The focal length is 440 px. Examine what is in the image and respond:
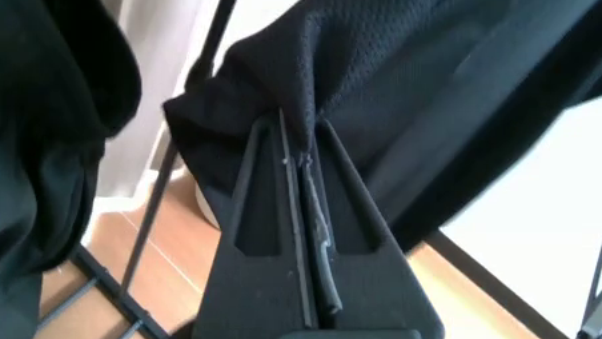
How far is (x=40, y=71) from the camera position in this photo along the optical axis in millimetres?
195

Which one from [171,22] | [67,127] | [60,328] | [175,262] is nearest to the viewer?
[67,127]

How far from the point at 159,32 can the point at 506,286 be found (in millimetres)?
1558

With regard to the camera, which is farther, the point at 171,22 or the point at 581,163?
the point at 581,163

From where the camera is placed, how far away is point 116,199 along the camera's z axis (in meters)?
1.23

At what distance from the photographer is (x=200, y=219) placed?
139.5 centimetres

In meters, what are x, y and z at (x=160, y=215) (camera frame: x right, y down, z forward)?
(-0.446, 0.145, 1.340)

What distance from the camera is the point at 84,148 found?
257mm

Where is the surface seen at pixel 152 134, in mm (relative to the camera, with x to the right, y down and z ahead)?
(-383, -91, 1076)

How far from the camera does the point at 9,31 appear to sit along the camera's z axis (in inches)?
6.73

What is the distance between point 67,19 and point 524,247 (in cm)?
166.9

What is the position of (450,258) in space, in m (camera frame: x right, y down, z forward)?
(0.577, 0.342, 1.768)

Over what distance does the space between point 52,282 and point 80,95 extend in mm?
1046

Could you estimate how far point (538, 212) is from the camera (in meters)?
1.52

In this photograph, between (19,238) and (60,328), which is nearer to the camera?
(19,238)

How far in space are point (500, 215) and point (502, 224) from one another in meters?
0.04

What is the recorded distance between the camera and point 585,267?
1.54 meters

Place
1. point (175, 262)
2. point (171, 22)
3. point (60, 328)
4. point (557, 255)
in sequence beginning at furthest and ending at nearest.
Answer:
point (557, 255)
point (175, 262)
point (60, 328)
point (171, 22)

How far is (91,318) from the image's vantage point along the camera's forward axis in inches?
42.13

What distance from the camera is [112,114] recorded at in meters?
0.30

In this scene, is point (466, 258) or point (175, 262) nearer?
point (175, 262)

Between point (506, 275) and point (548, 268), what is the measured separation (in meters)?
0.14

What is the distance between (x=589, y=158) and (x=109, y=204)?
1418 millimetres
